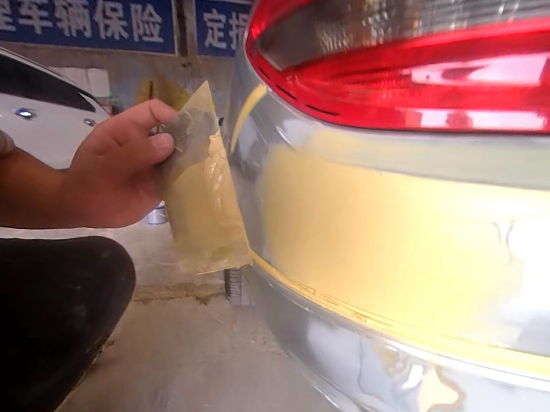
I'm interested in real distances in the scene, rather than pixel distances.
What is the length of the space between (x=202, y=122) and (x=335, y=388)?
328 millimetres

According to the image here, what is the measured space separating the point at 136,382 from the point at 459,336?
0.81 m

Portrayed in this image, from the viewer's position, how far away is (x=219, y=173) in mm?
181

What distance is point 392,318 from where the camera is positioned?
210 mm

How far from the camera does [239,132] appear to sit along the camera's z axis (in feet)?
1.26

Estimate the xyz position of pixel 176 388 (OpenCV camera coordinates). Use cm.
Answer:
(-26.6, 49.4, 65.8)

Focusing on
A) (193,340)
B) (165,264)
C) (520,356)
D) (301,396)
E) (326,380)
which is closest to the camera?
(520,356)

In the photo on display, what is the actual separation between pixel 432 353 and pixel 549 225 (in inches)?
4.92

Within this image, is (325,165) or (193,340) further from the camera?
(193,340)

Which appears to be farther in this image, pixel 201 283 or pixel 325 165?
pixel 201 283

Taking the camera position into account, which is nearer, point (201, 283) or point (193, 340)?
point (193, 340)

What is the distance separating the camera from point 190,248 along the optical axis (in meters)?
0.21

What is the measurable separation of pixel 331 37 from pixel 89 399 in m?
0.94

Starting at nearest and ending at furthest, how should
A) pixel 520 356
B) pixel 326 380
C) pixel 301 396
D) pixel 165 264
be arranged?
pixel 520 356
pixel 326 380
pixel 301 396
pixel 165 264

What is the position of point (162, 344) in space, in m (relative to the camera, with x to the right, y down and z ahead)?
(-0.376, 0.463, 0.811)

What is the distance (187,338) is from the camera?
844 mm

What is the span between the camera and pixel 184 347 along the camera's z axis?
800mm

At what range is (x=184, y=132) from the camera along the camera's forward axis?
0.20m

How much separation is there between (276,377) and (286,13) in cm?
85.1

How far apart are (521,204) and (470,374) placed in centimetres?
13.4

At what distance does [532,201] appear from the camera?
16.1cm

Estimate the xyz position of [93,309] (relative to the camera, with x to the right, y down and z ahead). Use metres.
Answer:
(-0.298, 0.169, 0.399)

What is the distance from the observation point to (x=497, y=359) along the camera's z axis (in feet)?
0.58
